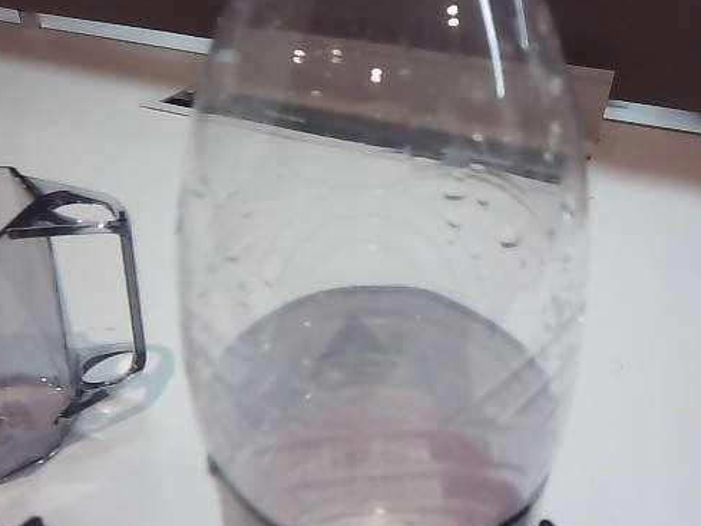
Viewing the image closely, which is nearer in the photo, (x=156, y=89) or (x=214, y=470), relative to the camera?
(x=214, y=470)

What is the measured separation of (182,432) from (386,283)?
0.14 meters

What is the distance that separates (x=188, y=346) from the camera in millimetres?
318

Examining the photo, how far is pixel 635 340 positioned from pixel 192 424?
21.6cm

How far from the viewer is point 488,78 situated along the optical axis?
21.27 inches

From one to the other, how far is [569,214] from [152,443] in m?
0.30

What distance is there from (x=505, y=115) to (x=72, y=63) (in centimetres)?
45.2

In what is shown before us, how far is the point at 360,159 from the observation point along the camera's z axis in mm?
501

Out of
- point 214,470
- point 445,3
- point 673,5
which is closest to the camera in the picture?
point 214,470

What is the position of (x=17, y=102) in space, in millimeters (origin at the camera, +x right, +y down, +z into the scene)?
(-300, -145, 600)

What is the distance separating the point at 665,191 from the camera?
0.46m

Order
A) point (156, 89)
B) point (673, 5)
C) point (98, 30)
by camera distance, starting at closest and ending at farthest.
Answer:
point (673, 5)
point (156, 89)
point (98, 30)

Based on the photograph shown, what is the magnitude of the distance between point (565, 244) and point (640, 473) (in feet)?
0.57

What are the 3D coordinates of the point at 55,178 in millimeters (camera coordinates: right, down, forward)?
(-212, -60, 473)

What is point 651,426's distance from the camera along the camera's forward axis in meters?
0.28

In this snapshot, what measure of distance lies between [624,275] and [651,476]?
5.70 inches

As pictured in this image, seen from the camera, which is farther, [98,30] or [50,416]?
[98,30]

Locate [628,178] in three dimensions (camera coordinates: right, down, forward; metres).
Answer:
(0.202, -0.061, 0.477)

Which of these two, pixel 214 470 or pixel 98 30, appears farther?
pixel 98 30

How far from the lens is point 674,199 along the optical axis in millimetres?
449

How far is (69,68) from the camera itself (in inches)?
26.96

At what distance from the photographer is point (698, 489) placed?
9.79 inches

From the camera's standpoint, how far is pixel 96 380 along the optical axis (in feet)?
0.90
